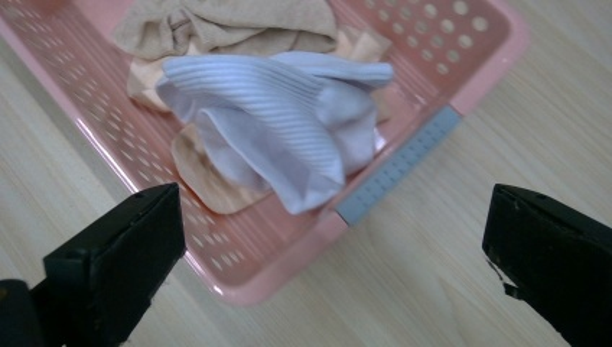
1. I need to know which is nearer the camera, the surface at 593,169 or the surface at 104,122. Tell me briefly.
The surface at 104,122, it seems.
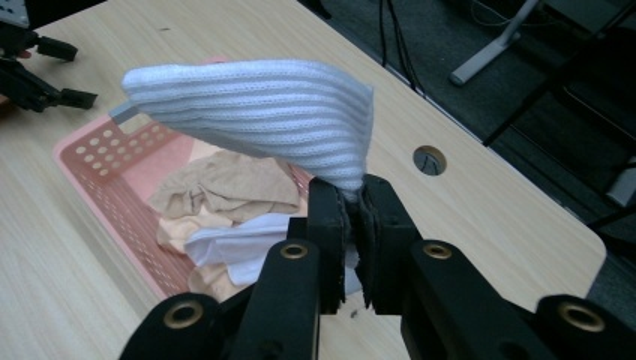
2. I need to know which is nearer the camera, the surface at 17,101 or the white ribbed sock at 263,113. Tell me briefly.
The white ribbed sock at 263,113, it seems.
